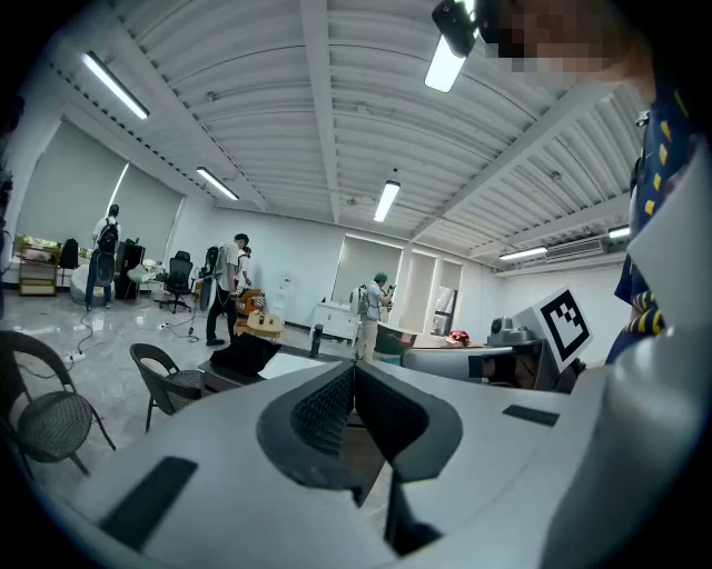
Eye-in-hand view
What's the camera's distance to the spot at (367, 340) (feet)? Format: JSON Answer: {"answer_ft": 8.7}
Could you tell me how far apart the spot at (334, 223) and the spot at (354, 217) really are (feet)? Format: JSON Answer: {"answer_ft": 1.8}
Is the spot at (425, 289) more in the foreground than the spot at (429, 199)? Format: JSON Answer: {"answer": false}
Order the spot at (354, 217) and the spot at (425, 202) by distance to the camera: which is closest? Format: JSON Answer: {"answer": "spot at (425, 202)"}
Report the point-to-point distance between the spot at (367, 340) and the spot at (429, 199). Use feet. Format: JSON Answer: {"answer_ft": 8.7}
